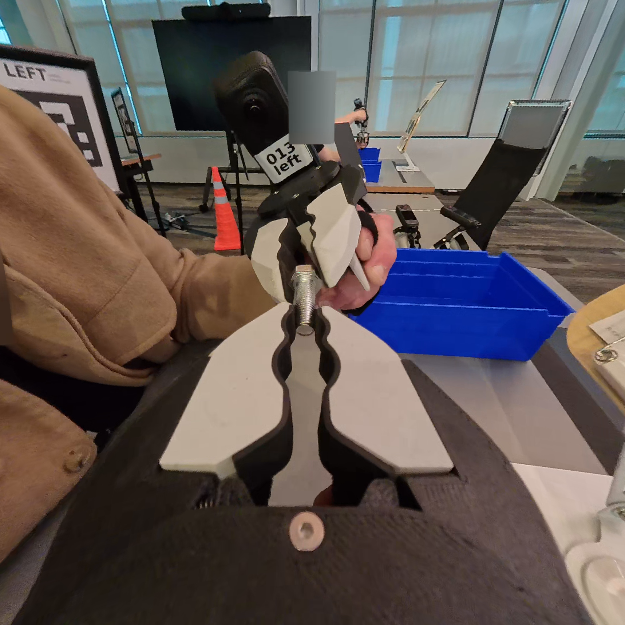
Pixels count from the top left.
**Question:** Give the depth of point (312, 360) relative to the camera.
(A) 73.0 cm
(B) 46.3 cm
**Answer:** (B) 46.3 cm

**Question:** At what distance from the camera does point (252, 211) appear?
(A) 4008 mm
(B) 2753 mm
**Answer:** (A) 4008 mm

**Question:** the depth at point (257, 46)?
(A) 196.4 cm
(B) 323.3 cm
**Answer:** (B) 323.3 cm

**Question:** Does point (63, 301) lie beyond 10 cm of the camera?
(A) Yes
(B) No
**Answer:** (A) Yes

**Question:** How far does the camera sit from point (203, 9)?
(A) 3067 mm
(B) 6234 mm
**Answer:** (A) 3067 mm

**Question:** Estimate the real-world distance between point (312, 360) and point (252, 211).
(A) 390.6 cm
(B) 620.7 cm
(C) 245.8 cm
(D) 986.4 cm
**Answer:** (A) 390.6 cm

